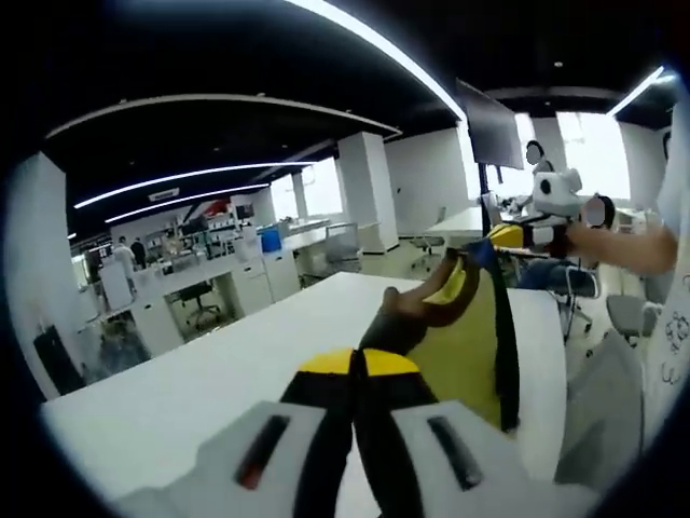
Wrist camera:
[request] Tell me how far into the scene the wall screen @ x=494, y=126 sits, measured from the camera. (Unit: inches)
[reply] Depth: 30.9 in.
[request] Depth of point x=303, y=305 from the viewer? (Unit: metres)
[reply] 1.020 m.
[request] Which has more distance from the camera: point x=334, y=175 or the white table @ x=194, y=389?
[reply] I'd go with point x=334, y=175.
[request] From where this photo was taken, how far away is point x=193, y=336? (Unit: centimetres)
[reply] 218.7 cm.
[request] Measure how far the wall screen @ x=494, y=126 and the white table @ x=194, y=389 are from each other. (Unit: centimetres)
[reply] Around 154.2 cm.
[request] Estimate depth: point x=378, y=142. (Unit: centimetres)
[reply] Its depth is about 471.7 cm.
